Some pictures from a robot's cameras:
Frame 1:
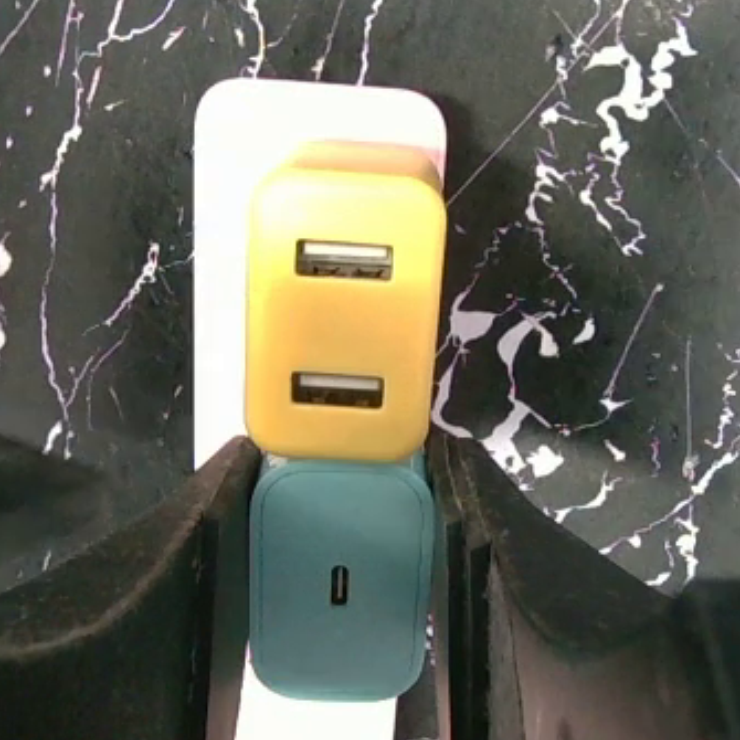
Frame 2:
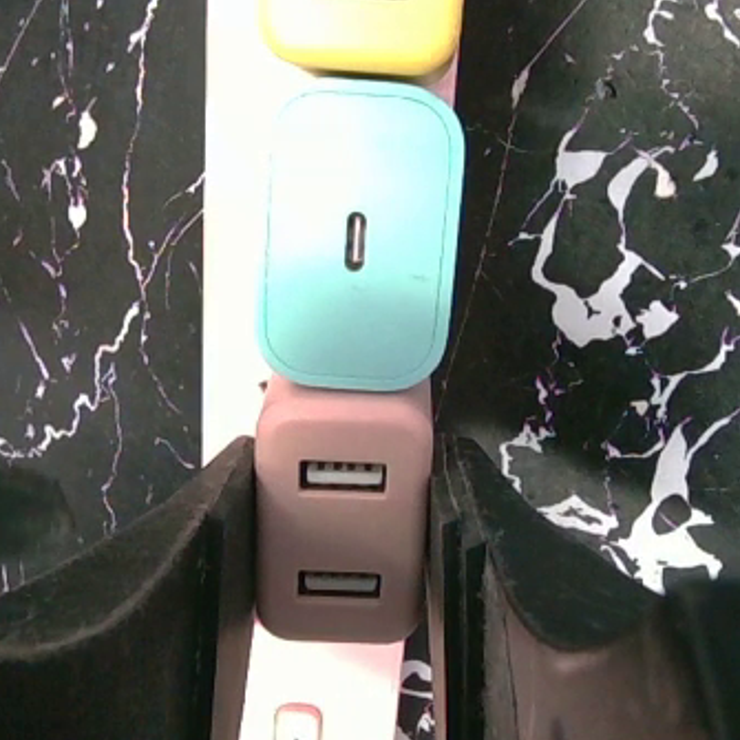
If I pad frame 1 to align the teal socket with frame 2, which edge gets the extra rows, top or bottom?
Bottom

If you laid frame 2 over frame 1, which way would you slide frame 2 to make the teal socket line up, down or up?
Down

